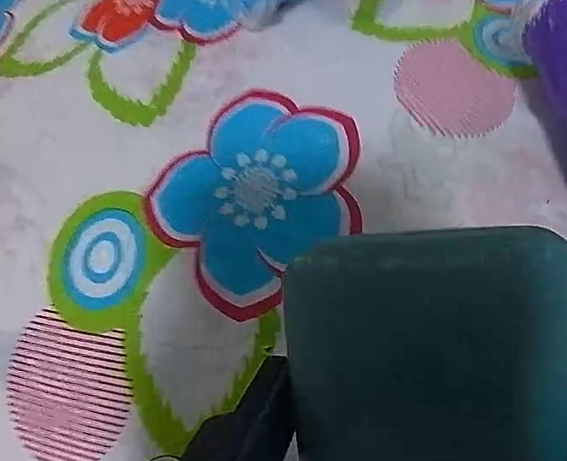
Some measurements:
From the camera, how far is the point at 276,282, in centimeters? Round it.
Depth: 19 cm.
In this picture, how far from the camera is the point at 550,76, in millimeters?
177 mm from the camera.
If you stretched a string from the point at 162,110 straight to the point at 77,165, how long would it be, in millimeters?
Around 45 mm.
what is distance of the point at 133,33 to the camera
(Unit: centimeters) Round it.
Depth: 25 cm.
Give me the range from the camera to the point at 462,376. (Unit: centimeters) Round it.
Its depth is about 9 cm.
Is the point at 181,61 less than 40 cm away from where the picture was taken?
Yes.
